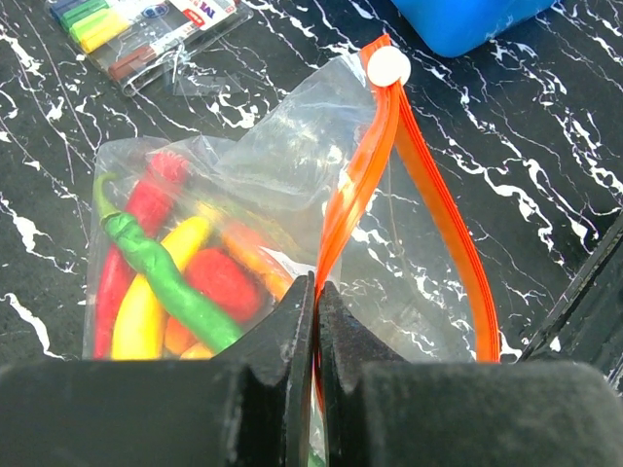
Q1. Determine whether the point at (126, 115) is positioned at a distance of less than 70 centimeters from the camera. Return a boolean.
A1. True

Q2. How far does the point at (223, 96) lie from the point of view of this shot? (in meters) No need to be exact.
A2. 0.37 meters.

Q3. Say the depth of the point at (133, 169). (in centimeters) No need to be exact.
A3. 34 centimeters.

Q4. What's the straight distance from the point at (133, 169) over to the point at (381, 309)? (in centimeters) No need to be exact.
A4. 23 centimeters.

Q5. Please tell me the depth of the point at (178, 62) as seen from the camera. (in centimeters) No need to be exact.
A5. 37 centimeters.

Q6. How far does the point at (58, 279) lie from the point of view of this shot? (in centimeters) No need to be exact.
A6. 30 centimeters.

